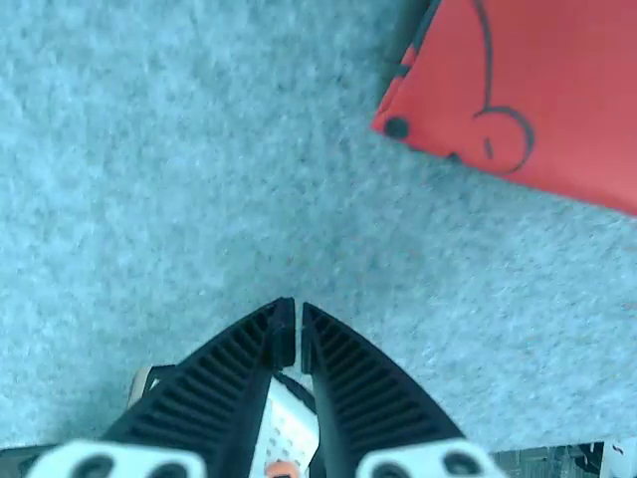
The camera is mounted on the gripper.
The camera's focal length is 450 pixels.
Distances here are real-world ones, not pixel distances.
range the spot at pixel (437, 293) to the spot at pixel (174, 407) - 6.6 inches
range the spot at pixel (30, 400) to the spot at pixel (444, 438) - 11.0 inches
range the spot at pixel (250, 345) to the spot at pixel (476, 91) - 4.3 inches
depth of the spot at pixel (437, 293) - 9.1 inches
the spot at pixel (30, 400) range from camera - 10.6 inches
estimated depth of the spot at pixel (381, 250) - 8.7 inches
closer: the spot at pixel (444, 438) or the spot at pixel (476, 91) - the spot at pixel (444, 438)
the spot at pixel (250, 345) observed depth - 4.5 inches
